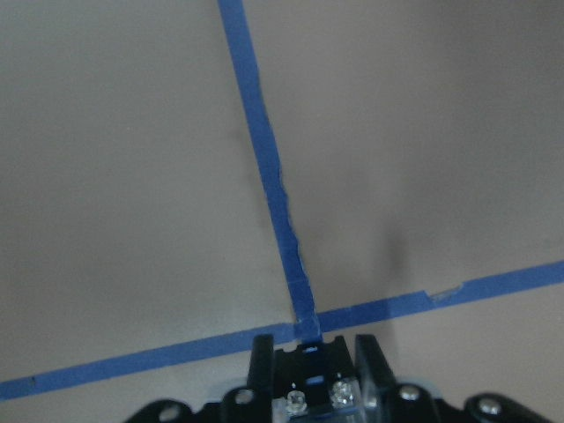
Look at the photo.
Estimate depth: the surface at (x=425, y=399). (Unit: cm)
11 cm
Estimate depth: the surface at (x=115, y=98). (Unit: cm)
18 cm
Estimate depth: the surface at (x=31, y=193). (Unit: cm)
19 cm
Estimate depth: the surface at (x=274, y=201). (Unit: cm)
18 cm
